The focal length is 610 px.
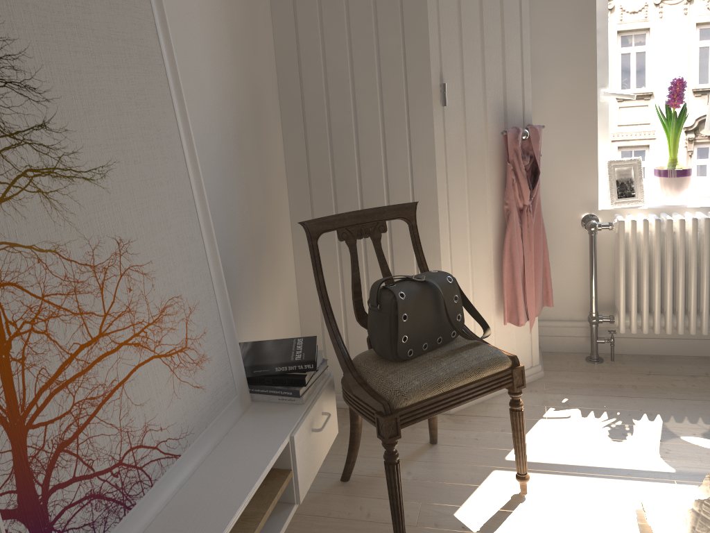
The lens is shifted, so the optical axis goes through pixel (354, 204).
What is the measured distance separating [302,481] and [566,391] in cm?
142

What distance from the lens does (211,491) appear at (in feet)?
4.38

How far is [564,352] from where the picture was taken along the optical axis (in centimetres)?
296

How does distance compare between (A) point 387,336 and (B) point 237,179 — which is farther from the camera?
(B) point 237,179

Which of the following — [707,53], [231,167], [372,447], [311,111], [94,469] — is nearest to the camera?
[94,469]

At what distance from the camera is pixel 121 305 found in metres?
1.27

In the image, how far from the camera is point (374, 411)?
1.69m

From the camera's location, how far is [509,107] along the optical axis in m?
2.48

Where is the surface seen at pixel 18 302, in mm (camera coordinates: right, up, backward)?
(-561, -162, -1019)

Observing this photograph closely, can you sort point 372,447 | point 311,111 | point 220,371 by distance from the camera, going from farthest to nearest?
1. point 311,111
2. point 372,447
3. point 220,371

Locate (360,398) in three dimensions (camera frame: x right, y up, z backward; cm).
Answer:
(2, -56, -177)

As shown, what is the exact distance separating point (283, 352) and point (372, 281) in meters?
0.74

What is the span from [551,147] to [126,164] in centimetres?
205

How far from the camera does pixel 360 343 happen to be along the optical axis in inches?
99.5

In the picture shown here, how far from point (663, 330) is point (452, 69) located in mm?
1606

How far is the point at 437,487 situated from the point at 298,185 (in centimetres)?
121

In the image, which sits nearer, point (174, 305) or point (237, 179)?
point (174, 305)

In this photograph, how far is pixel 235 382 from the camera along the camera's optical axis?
1.66 meters

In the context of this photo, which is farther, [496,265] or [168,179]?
[496,265]

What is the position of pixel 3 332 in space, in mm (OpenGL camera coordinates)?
(-565, -205, -982)

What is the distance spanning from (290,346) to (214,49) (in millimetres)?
949

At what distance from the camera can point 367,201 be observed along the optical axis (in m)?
2.41

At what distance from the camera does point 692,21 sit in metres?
2.82
